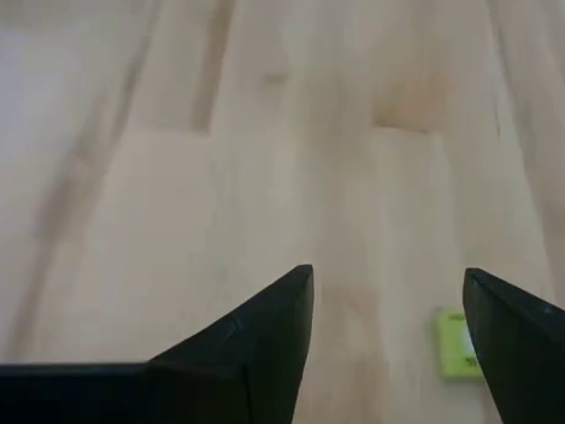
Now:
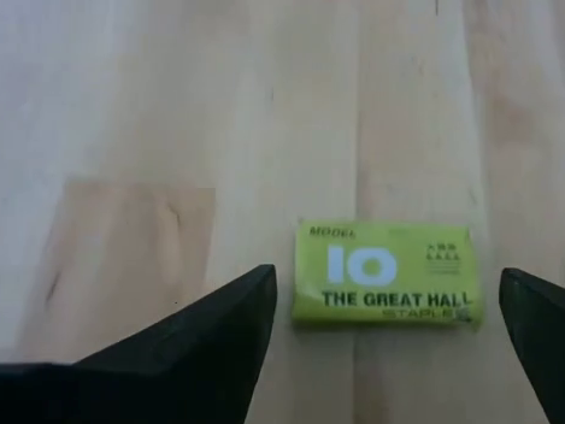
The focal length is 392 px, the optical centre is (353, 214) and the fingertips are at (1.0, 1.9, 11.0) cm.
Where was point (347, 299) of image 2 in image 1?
[478, 362]
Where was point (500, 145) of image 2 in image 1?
[556, 239]
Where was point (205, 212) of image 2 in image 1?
[373, 307]
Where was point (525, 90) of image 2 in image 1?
out of view
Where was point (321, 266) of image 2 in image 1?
[460, 342]
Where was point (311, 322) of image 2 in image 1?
[452, 377]
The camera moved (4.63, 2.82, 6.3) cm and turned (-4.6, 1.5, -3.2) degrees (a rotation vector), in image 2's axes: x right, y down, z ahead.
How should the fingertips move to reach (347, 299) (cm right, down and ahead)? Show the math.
Match in image 1: (478, 362)
Lens distortion: small
Without the rotation = (478, 362) rotated by (4.6, -1.5, 3.2) degrees = (456, 332)
Disparity in x = 456 - 347 = 109 px
Pixels from centre = 456 - 353 = 103 px
Depth = (focal length * move right - pixels from centre * move ahead) / disparity = (392 * 4.63 - 103 * 6.3) / 109 = (1814.96 - 648.9) / 109 = 1166.06 / 109 = 10.7 cm
Right of the camera = (x - centre x) * depth / focal length = (347 - 353) * 10.7 / 392 = -0.2 cm
Down from the camera = (y - centre y) * depth / focal length = (299 - 214) * 10.7 / 392 = 2.3 cm
From the fingertips = (right, down, depth) - fingertips = (-0.2, 2.3, 10.7) - (1.0, 1.9, 11.0) = (-1.2, 0.4, -0.3) cm
Between the fingers? yes
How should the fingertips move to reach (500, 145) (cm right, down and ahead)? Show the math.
Match in image 1: (556, 239)
Lens distortion: small
Without the rotation = (556, 239) rotated by (4.6, -1.5, 3.2) degrees = (542, 218)
Disparity in y = 218 - 145 = 73 px
Pixels from centre = 218 - 214 = 4 px
Depth = (focal length * move down - pixels from centre * move ahead) / disparity = (392 * 2.82 - 4 * 6.3) / 73 = (1105.44 - 25.2) / 73 = 1080.24 / 73 = 14.8 cm
Right of the camera = (x - centre x) * depth / focal length = (500 - 353) * 14.8 / 392 = 5.5 cm
Down from the camera = (y - centre y) * depth / focal length = (145 - 214) * 14.8 / 392 = -2.6 cm
From the fingertips = (right, down, depth) - fingertips = (5.5, -2.6, 14.8) - (1.0, 1.9, 11.0) = (4.5, -4.5, 3.8) cm
Between the fingers? no
